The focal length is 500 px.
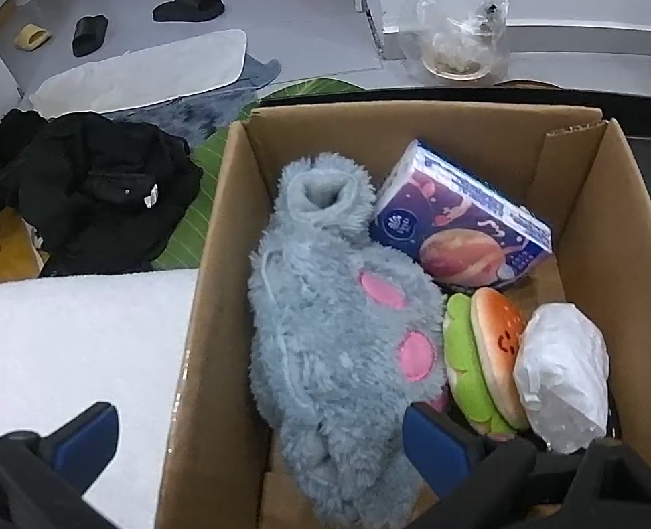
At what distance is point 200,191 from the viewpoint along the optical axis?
0.939 meters

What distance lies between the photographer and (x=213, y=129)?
1.063 m

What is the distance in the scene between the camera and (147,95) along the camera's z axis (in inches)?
46.79

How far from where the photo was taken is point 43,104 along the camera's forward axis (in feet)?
4.203

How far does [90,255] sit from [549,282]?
790mm

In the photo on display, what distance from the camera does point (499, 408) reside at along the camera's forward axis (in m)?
0.167

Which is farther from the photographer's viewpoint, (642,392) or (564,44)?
(564,44)

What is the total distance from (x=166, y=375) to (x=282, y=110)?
0.148 metres

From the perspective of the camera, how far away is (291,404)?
150 mm

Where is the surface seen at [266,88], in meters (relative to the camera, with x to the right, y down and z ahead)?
(-0.133, -0.421, 1.127)

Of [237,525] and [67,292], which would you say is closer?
[237,525]

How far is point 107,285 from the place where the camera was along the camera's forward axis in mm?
291

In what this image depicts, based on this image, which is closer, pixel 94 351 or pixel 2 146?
pixel 94 351

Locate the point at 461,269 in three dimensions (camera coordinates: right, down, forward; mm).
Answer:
(59, 2, 209)

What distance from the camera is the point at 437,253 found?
0.674 feet

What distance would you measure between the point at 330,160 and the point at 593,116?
11.0 centimetres

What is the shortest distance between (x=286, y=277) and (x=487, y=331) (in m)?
0.076

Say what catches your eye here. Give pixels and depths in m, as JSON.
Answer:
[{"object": "burger plush", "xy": [489, 360], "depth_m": 0.169}, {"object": "white bag", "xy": [562, 367], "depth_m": 0.143}, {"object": "tissue pack", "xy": [462, 226], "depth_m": 0.192}, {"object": "grey plush toy", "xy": [335, 327], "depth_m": 0.155}, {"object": "cardboard box", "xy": [649, 273], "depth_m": 0.148}]
